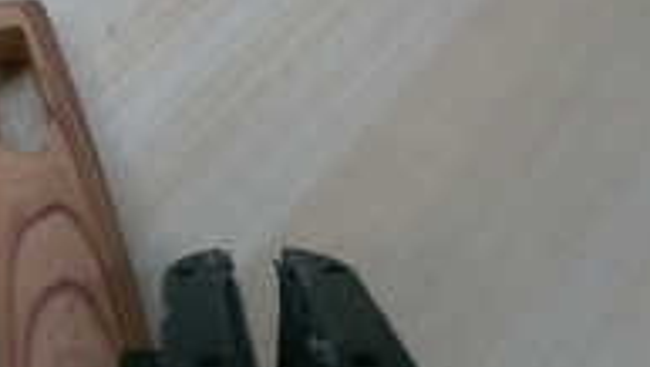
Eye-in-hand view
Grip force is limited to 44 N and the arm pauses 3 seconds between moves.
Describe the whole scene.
A pale surface with diagonal wood-grain streaks fills most of the view. At the left is part of a reddish-brown wooden item with a cut-out hole and curved grain lines. Two dark gripper fingers reach in from the bottom, with a gap between them.
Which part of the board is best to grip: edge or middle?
Edge
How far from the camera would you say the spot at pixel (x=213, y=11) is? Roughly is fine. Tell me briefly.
I'd estimate 14cm.
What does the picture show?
A dark two-fingered gripper is over a pale wood-grain surface, with part of a reddish-brown wooden board at the left edge.
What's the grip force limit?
44 N
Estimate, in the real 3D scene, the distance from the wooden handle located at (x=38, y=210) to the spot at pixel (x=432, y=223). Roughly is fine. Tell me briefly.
It comes to 7cm.
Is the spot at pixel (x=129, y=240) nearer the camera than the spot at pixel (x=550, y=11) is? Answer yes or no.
yes
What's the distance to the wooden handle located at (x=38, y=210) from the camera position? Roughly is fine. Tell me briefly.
10cm.
